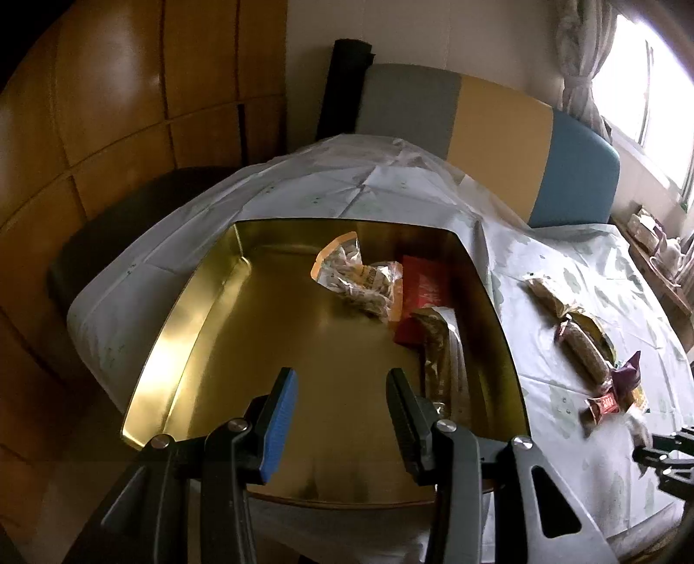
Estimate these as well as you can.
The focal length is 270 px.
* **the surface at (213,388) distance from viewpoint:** 204 millimetres
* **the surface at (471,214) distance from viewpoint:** 448 millimetres
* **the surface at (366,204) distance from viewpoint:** 433 millimetres
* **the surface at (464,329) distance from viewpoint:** 252 millimetres
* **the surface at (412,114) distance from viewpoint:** 781 millimetres
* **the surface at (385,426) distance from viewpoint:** 189 millimetres
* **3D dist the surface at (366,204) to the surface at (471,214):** 207 millimetres
